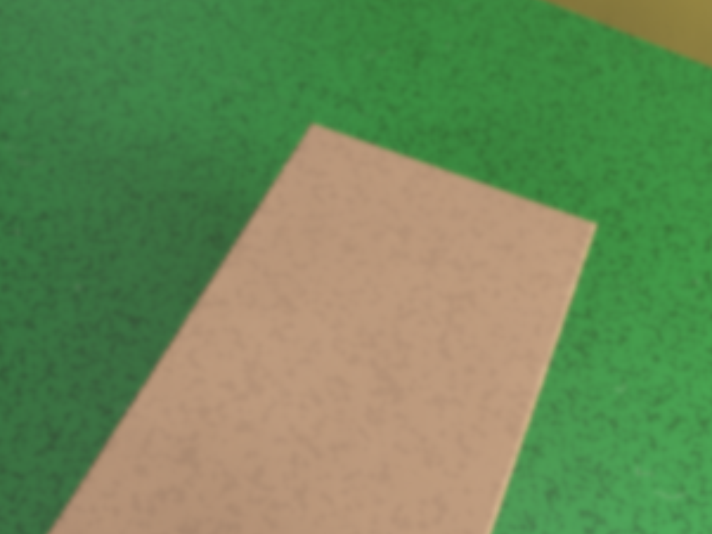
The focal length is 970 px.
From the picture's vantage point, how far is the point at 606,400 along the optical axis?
0.311 meters

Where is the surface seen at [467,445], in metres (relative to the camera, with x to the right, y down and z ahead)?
(0.027, 0.044, 0.238)

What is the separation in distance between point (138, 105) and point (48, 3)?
0.239 ft

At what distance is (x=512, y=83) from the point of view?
0.407 metres

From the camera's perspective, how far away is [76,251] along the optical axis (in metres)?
0.323

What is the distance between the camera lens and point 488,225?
0.287 m

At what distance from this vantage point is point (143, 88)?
0.379 m

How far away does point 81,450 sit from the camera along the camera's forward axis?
27.6 centimetres

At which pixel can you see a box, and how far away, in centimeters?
[325,421], 23.7 centimeters

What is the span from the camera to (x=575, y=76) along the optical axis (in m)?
0.415

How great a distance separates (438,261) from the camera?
0.275 m

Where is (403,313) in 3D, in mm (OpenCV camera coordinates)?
(13, 13, 262)
